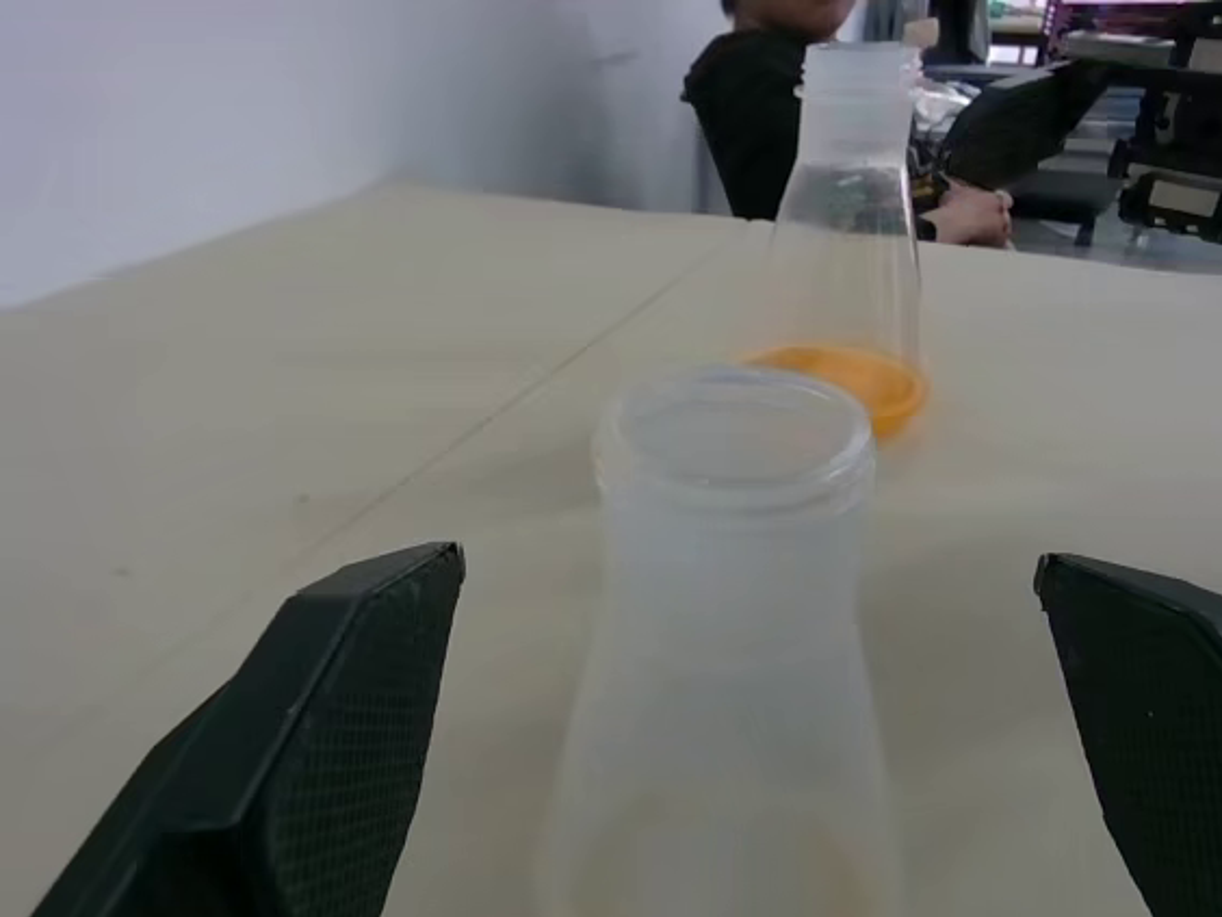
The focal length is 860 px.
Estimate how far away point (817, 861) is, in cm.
20.5
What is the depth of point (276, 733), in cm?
6.0
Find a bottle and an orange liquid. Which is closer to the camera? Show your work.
Bottle: pixel (861, 92), depth ≈ 29.4 cm
Orange liquid: pixel (891, 389), depth ≈ 37.4 cm
Comparison: 29.4 < 37.4
Answer: bottle
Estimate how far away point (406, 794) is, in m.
0.082
